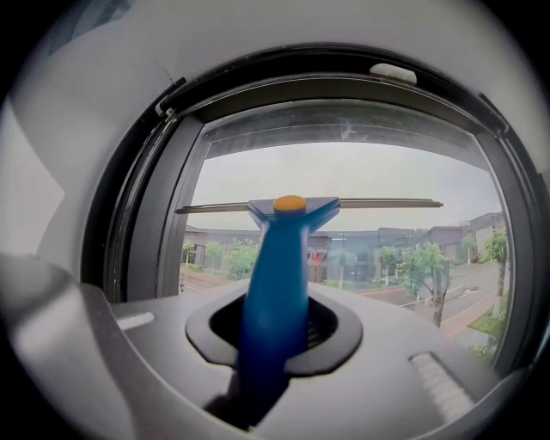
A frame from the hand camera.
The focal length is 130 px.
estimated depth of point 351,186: 160 millimeters
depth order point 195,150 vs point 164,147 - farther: point 195,150
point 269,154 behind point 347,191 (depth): 35 millimeters
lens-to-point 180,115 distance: 162 millimeters
